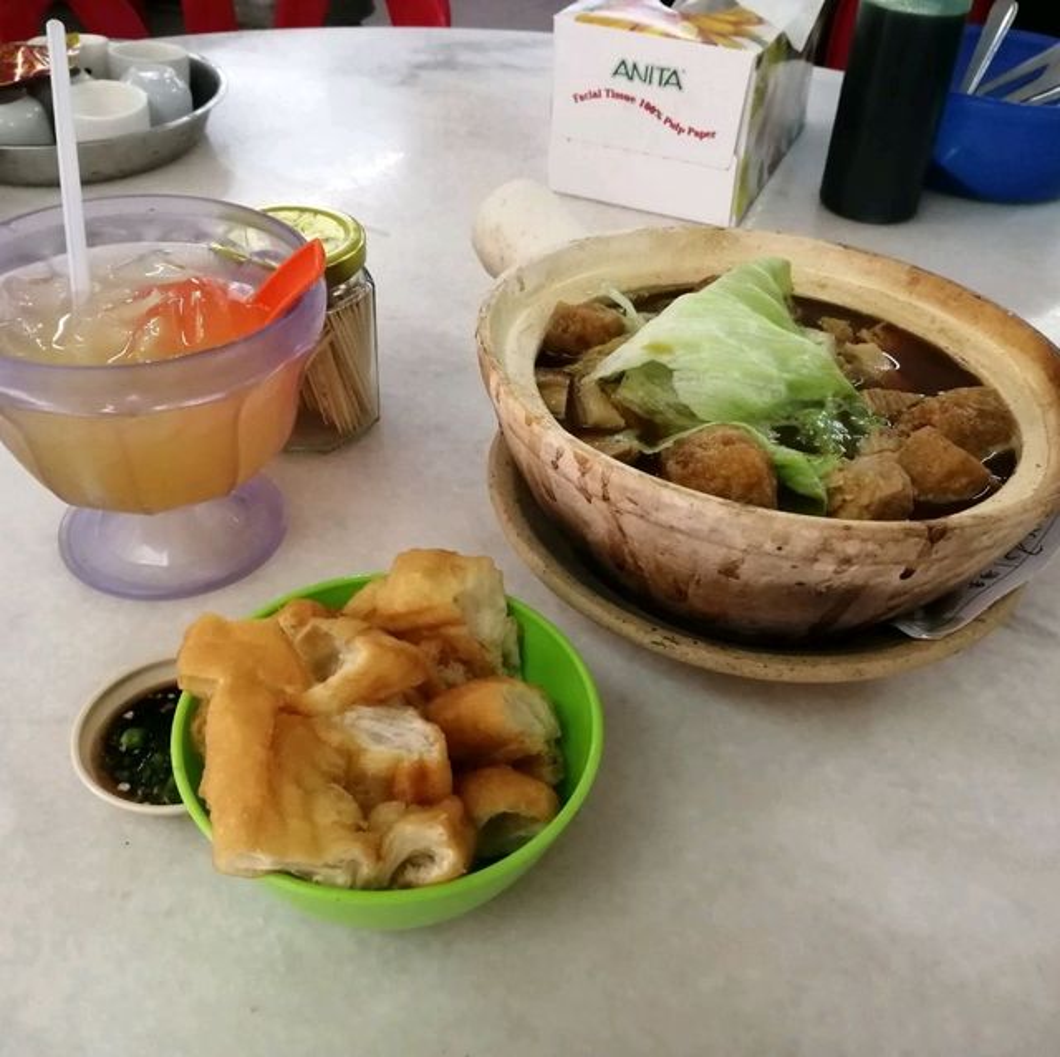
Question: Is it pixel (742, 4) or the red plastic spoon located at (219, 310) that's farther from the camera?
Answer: pixel (742, 4)

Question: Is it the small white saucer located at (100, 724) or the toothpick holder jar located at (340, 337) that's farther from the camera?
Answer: toothpick holder jar

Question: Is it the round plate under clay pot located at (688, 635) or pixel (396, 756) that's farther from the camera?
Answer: round plate under clay pot located at (688, 635)

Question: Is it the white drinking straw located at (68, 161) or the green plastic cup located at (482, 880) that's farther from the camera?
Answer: white drinking straw

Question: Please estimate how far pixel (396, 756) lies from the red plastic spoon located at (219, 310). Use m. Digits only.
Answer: 0.181

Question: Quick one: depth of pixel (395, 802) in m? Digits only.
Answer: 0.450

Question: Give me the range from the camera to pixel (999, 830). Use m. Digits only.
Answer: 0.512

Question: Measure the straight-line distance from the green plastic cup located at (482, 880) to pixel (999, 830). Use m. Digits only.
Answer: 0.176

